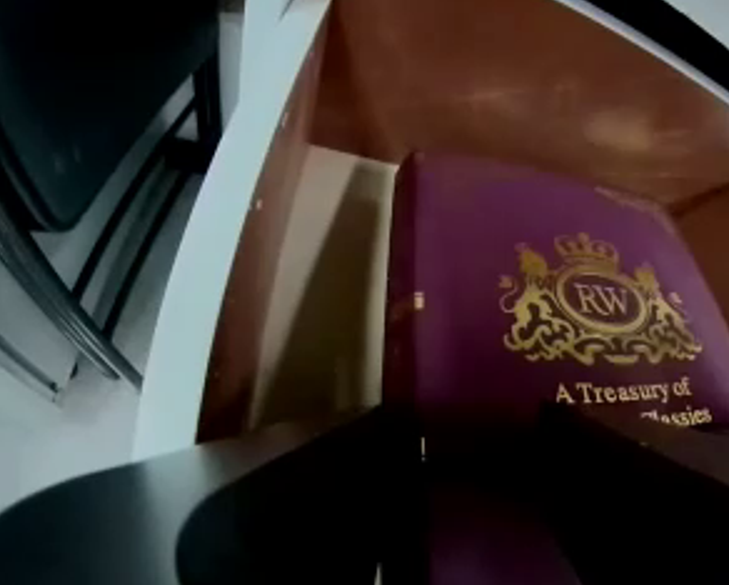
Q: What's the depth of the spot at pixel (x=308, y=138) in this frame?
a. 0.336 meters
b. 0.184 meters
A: b.
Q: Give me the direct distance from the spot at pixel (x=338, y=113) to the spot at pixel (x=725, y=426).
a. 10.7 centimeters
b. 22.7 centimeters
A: b.
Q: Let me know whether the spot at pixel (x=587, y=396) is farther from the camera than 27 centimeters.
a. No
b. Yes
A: a.
